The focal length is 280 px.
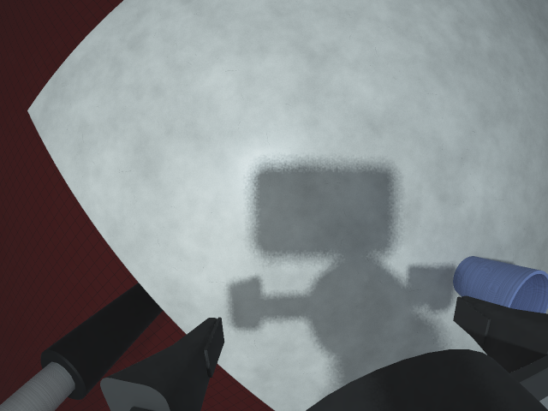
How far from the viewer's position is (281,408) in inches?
11.30

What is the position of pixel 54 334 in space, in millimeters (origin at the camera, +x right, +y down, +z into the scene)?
(-1166, 684, 1076)

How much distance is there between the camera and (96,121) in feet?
0.87

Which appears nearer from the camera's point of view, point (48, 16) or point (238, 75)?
point (238, 75)

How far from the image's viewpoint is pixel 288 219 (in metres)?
0.27

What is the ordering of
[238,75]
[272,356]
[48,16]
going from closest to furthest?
[238,75] < [272,356] < [48,16]

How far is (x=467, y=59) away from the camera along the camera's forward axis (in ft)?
0.82

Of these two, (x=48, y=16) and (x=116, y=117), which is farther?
(x=48, y=16)

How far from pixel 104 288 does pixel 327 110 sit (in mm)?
1200

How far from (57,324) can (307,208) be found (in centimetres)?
152.3

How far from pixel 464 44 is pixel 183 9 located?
0.33 metres

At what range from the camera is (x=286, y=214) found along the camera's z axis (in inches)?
10.59

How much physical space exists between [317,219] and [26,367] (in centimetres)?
212.2

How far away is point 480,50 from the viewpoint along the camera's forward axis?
0.25 meters

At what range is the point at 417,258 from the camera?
10.62 inches

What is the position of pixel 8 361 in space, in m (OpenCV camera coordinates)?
(-1.844, 1.084, 1.119)

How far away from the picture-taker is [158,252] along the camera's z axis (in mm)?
275
